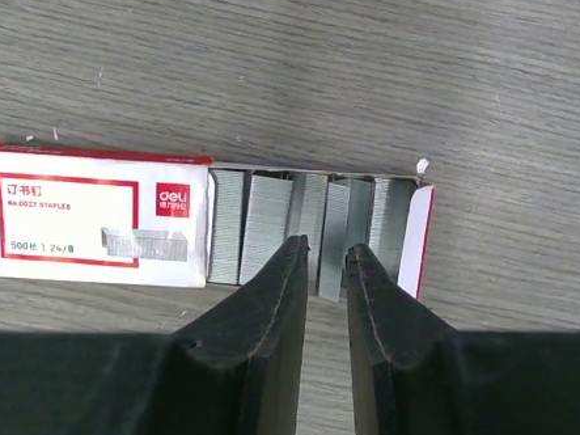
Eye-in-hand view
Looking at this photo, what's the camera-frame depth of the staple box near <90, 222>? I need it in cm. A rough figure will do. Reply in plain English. Relative to the camera, the staple box near <90, 222> sits at a depth of 16 cm.
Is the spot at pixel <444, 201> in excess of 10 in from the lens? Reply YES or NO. NO.
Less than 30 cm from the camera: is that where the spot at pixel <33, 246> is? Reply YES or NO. YES.
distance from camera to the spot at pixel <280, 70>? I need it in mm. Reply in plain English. The estimated depth of the spot at pixel <280, 70> from the camera is 153 mm.
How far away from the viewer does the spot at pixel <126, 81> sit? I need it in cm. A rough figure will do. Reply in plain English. The camera is separated from the spot at pixel <126, 81> by 16 cm.
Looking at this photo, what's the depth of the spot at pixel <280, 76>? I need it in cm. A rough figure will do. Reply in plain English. Measured from the camera, the spot at pixel <280, 76> is 15 cm away.
